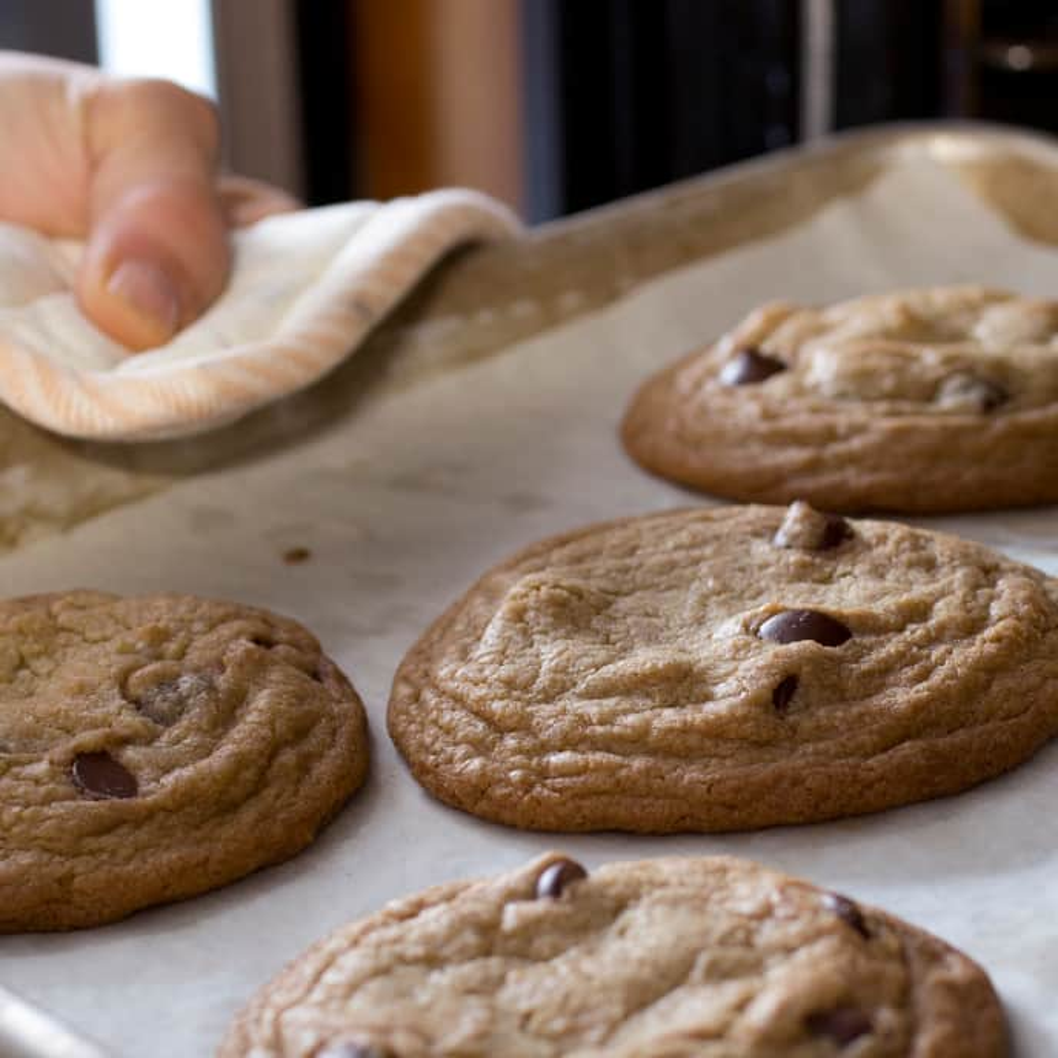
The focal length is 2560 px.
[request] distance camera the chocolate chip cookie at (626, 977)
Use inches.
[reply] Close to 11.4 inches.
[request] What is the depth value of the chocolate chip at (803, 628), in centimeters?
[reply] That's 34.9 centimeters.
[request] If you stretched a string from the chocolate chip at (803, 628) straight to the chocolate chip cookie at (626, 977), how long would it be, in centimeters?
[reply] About 7.4 centimeters, straight-line.
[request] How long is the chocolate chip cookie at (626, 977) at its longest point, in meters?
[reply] Approximately 0.083 meters.
